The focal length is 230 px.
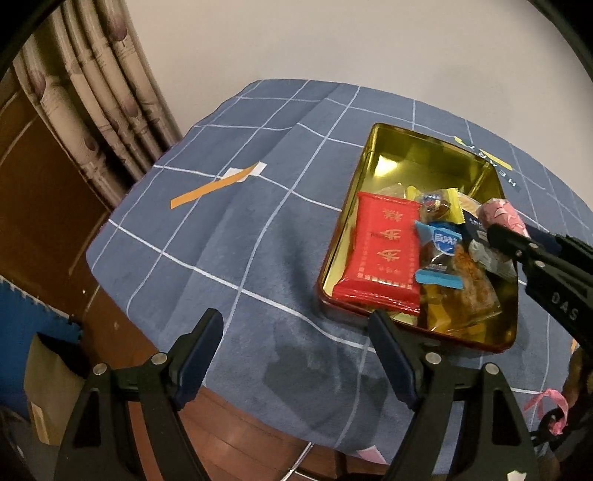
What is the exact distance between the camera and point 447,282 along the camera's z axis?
0.435 feet

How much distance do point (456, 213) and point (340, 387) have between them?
189 mm

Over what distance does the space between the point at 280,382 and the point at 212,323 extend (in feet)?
0.337

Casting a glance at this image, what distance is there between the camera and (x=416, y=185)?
0.250 meters

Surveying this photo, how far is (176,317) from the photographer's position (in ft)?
0.642

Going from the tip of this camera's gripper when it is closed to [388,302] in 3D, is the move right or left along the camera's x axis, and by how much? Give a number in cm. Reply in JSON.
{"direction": "right", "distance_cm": 6.4}

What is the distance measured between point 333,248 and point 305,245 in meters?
0.058

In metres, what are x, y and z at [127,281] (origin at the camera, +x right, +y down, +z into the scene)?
(-0.208, 0.038, 0.226)

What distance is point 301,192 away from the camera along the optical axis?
0.837 ft

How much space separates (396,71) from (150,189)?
1.742 feet

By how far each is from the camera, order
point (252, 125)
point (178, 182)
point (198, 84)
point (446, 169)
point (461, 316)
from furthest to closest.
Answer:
point (198, 84), point (252, 125), point (178, 182), point (446, 169), point (461, 316)

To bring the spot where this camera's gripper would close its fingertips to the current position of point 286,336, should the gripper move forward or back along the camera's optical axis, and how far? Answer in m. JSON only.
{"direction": "forward", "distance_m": 0.049}

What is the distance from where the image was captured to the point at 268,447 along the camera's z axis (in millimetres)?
520

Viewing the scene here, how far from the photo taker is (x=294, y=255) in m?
0.213

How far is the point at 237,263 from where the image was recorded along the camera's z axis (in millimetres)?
210

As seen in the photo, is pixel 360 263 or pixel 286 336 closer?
pixel 360 263

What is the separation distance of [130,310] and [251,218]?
178mm

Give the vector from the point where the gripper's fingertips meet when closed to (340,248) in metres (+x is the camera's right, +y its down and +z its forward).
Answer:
(0.036, -0.037, 0.047)

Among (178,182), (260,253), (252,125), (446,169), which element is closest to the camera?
(260,253)

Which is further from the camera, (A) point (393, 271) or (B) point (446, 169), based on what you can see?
(B) point (446, 169)

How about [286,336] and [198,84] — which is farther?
[198,84]

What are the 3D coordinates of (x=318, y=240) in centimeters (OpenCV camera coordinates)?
(2.3, -1.1, 22.5)

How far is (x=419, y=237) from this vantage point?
6.36 inches

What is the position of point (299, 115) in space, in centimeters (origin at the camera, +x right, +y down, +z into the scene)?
(0.7, -24.4, 35.7)

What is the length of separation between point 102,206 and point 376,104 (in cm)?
101.2

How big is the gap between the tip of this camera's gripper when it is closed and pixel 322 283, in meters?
0.033

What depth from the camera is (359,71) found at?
37.8 cm
